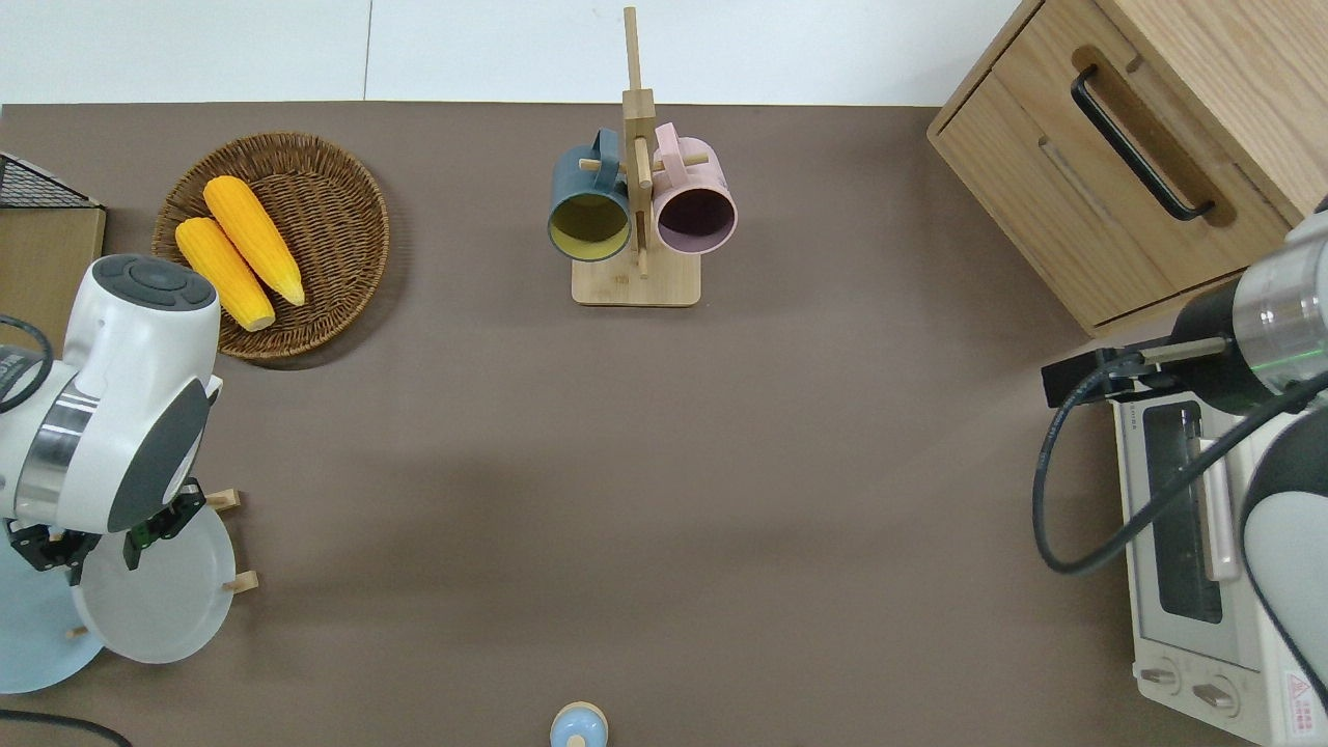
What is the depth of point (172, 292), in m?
0.463
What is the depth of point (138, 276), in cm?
45.9
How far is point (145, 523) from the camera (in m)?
0.619
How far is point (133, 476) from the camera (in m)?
0.421
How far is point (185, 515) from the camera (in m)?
0.652
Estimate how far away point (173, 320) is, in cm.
45.6
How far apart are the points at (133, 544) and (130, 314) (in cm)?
32.3
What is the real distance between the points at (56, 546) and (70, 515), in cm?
26.3
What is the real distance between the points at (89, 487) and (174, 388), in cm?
7.6
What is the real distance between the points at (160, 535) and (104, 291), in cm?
32.3
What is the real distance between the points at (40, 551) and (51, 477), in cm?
25.0
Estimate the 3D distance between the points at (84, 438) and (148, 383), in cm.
4.6
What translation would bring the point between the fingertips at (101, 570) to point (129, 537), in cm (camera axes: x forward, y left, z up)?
-0.3, -2.8, 3.0
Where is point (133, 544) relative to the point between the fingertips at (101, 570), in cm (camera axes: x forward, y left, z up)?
-0.6, -3.4, 2.5
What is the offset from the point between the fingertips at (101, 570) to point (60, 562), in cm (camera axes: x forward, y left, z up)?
-5.1, -0.6, 2.0
